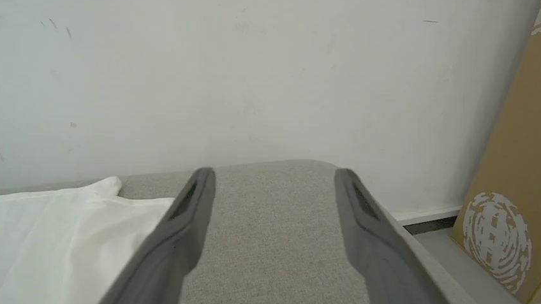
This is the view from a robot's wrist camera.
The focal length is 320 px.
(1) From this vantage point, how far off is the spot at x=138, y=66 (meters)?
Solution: 0.500 meters.
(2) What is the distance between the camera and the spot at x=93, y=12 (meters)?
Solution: 0.447 meters.
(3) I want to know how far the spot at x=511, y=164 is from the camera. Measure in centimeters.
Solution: 68.3 centimeters.
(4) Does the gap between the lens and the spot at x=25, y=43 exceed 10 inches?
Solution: Yes.
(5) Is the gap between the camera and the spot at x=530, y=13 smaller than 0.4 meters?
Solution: No.
